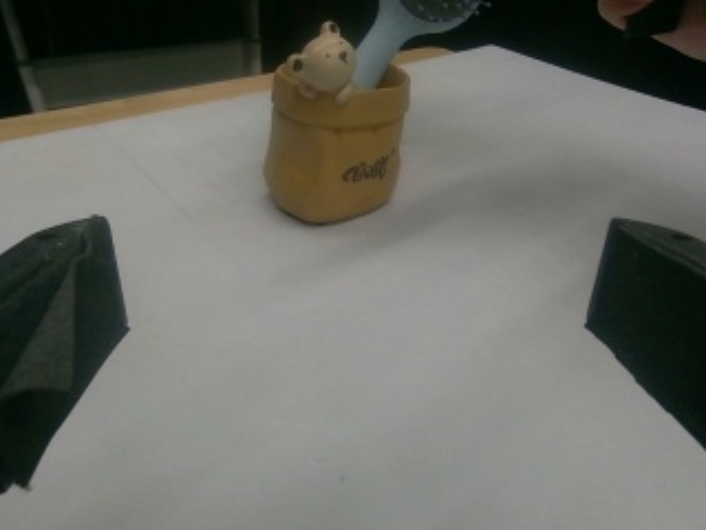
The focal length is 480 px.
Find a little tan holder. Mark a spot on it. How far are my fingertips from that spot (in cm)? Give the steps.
Where the fingertips would meet: pixel (357, 244), depth ≈ 10.8 cm
Little tan holder: pixel (334, 149), depth ≈ 25.6 cm
Ahead = object depth - fingertip depth = 25.6 - 10.8 = 14.8 cm
Right of the fingertips ≈ -0.6 cm
Down from the fingertips ≈ -5.8 cm
Straight-line distance = √(ahead² + right² + down²) = √(14.8² + (-0.6)² + (-5.8)²) = 15.9 cm
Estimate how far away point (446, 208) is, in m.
0.310
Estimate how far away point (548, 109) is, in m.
0.472
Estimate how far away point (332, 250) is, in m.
0.268
